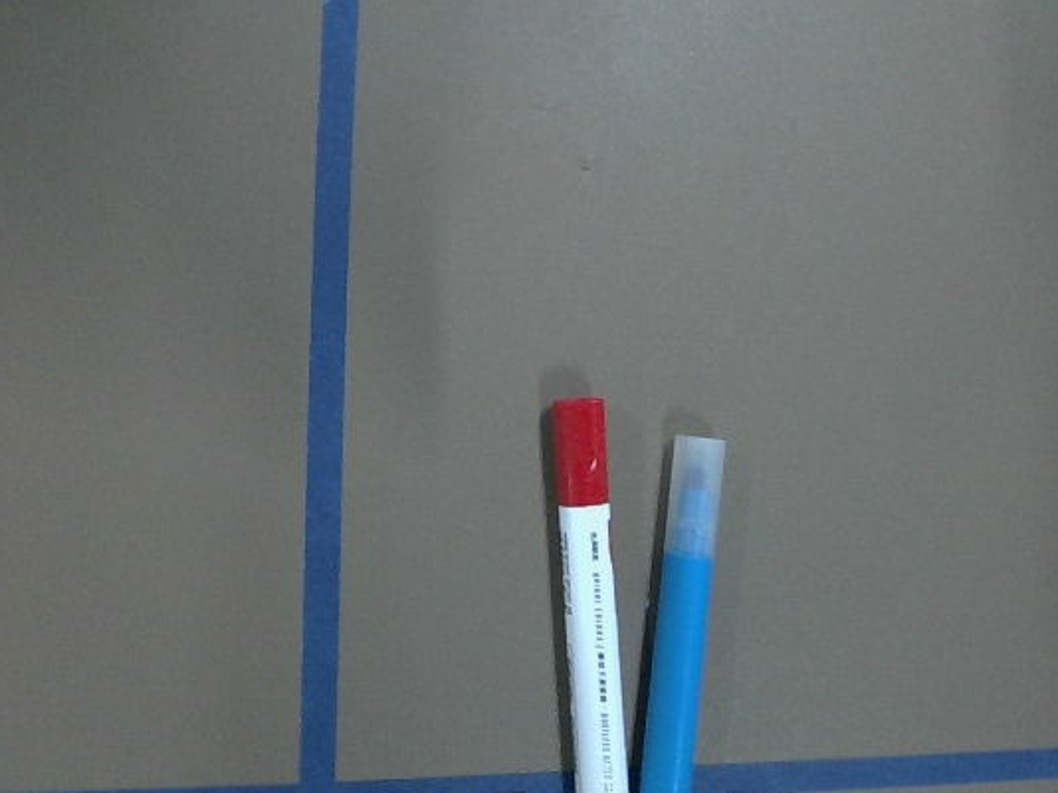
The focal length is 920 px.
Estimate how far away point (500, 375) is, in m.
0.28
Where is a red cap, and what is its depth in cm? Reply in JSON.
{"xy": [583, 415], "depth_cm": 26.6}
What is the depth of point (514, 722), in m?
0.27
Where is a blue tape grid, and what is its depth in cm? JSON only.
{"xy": [314, 792], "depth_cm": 26.2}
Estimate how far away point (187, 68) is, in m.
0.26
